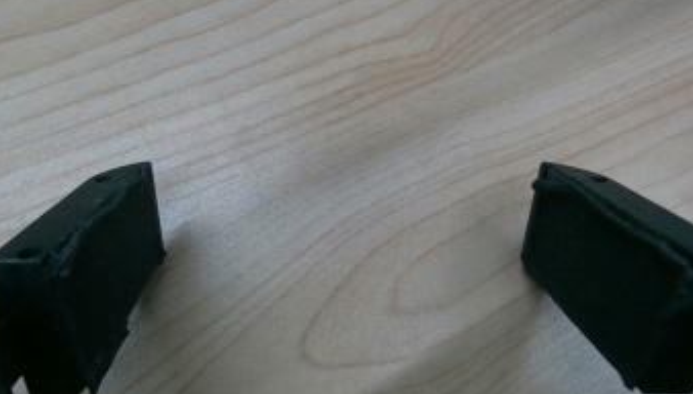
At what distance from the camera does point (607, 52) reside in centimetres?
13.4

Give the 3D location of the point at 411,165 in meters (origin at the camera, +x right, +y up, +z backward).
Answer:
(0.016, 0.008, -0.113)

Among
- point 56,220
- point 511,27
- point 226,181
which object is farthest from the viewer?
point 511,27

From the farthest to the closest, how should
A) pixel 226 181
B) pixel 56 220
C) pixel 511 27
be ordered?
1. pixel 511 27
2. pixel 226 181
3. pixel 56 220

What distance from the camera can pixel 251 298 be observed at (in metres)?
0.10

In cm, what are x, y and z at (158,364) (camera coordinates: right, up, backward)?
(-3.8, -3.4, -8.8)

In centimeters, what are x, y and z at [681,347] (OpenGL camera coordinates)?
(5.3, -2.4, -7.5)

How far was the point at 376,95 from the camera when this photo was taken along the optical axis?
0.12 m

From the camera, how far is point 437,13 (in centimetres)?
13.6

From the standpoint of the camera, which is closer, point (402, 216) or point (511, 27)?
point (402, 216)

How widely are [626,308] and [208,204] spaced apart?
0.286ft

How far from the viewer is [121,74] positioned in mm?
116

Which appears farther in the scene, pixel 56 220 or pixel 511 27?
pixel 511 27

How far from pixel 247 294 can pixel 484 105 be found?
80 mm

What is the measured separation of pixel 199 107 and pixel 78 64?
3.7cm

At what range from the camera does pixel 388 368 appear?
0.09 meters

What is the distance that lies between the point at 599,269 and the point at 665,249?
0.051 ft

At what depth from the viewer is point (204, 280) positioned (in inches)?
3.81

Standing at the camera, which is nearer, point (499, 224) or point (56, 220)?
point (56, 220)

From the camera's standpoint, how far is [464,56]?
5.10 inches

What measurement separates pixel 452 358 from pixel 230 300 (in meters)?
0.05

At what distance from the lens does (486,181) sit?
11.3 centimetres
